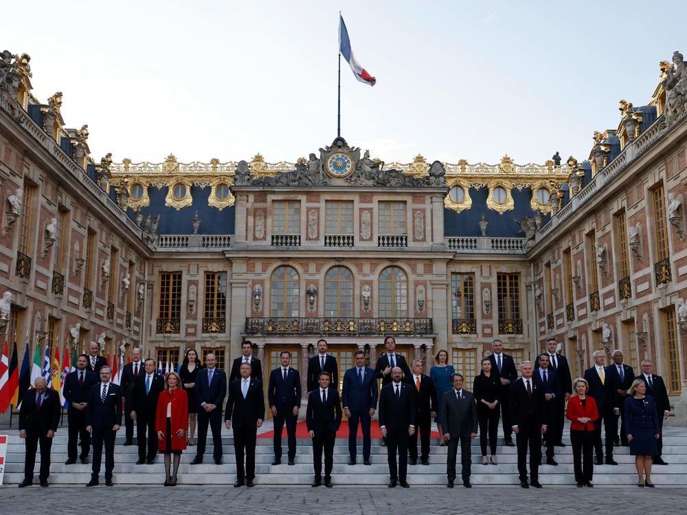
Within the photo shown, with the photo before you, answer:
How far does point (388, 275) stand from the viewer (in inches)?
1116

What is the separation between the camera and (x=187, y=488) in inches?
400

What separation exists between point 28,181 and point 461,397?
42.5ft

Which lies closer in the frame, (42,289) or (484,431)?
(484,431)

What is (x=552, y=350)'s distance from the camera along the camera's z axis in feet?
38.9

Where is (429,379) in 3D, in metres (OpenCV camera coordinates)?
(1.26, 1.79, 11.22)

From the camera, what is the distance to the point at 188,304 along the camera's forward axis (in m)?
28.7

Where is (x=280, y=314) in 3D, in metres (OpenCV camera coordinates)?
(-2.30, 2.09, 27.92)

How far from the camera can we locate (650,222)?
60.7ft

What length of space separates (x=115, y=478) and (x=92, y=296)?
13.3m

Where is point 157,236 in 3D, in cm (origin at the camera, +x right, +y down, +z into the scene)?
(-713, -82, 2928)

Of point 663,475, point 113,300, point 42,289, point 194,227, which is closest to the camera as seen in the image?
point 663,475

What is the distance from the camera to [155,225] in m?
29.4

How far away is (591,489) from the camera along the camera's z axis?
10.1 m

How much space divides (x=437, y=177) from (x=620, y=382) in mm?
17821

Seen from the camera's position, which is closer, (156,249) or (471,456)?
(471,456)

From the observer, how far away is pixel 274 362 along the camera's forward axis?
27422 mm

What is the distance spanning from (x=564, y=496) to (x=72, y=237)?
16252 millimetres

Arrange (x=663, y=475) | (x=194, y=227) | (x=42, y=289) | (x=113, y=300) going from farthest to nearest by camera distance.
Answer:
(x=194, y=227)
(x=113, y=300)
(x=42, y=289)
(x=663, y=475)

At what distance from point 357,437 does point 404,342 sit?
527 inches

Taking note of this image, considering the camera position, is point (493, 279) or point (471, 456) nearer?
point (471, 456)

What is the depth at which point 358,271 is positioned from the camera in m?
28.2

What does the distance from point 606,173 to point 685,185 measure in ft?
15.1
